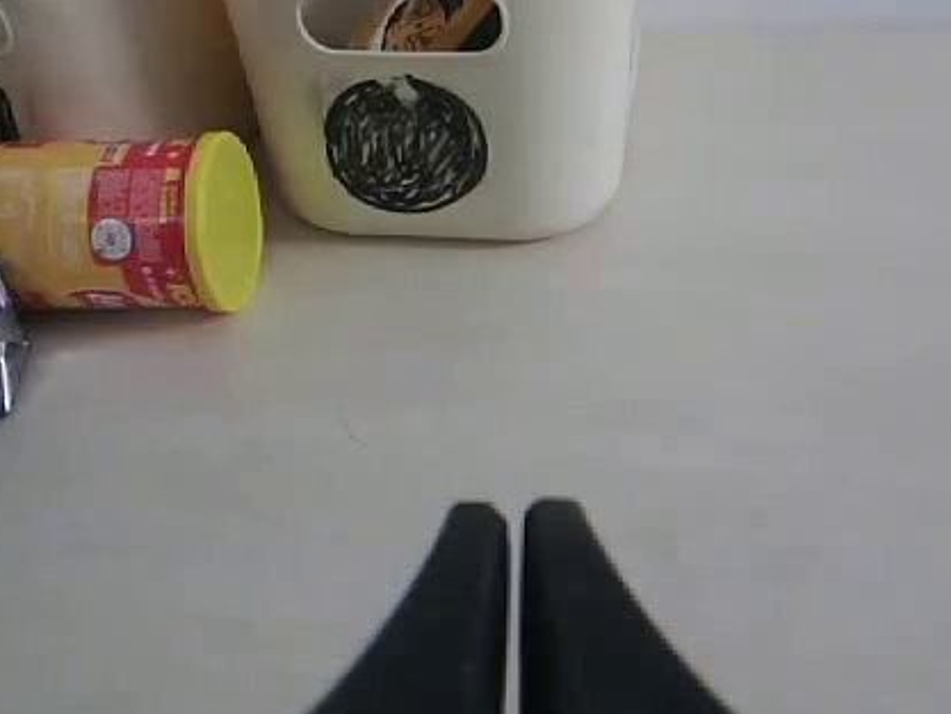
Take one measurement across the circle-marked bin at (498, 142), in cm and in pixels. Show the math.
Actual size ~ 16.2 cm
Edges: (229, 9), (637, 9)
Apparent size = 637 - 229 = 408 px
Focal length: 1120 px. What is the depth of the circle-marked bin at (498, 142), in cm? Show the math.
Depth = focal length * actual size / apparent size = 1120 * 16.2 / 408 = 44.5 cm
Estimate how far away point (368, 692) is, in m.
0.079
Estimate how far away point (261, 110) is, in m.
0.475
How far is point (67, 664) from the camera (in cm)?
32.2
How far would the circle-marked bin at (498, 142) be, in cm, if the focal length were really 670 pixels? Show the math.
Depth = focal length * actual size / apparent size = 670 * 16.2 / 408 = 26.6 cm
